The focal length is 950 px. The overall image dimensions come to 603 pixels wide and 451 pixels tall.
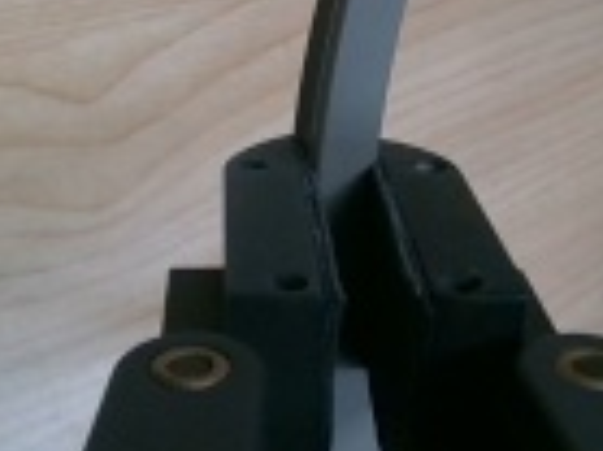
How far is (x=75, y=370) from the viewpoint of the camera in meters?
0.22

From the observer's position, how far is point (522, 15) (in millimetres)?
291

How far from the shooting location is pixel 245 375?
7.2cm

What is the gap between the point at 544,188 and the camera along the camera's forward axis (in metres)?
0.31

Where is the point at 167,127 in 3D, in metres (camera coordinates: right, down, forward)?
(-0.033, -0.024, 0.225)

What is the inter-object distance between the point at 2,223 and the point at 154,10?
6.1cm

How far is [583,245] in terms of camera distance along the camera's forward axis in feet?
1.06

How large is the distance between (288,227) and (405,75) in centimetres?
18.5

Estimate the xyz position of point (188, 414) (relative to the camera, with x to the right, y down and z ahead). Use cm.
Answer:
(-0.8, 1.3, 6.8)

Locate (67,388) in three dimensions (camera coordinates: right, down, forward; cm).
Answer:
(-5.5, 3.8, 22.1)

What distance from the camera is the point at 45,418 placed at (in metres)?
0.22

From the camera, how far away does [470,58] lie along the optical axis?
0.28 meters

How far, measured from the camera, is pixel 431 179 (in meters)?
0.10

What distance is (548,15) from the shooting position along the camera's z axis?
0.30 m
